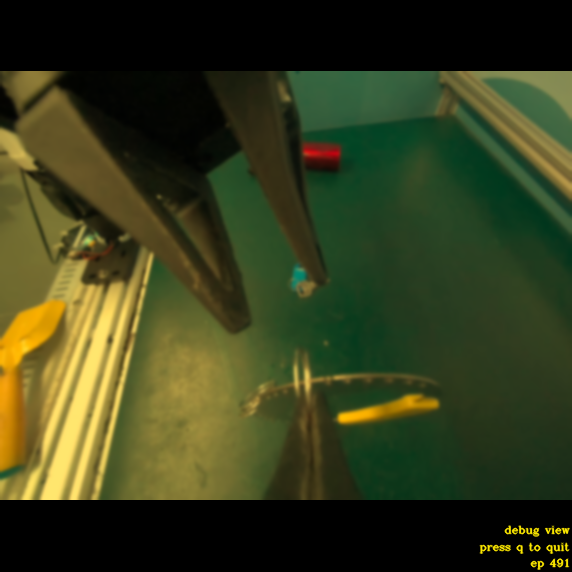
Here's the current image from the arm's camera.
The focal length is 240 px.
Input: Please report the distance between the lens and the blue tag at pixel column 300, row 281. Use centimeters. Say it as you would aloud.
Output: thirty-eight centimetres
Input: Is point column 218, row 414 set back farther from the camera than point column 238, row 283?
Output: yes
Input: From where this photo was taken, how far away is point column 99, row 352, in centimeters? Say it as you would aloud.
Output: thirty-six centimetres
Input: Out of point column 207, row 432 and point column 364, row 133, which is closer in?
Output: point column 207, row 432
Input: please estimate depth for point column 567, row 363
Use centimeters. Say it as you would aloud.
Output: twenty-eight centimetres
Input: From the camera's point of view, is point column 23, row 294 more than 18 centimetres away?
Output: yes
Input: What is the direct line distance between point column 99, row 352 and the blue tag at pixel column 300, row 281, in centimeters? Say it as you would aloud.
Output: twenty-nine centimetres
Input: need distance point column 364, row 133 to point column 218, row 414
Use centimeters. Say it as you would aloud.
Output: sixty-three centimetres
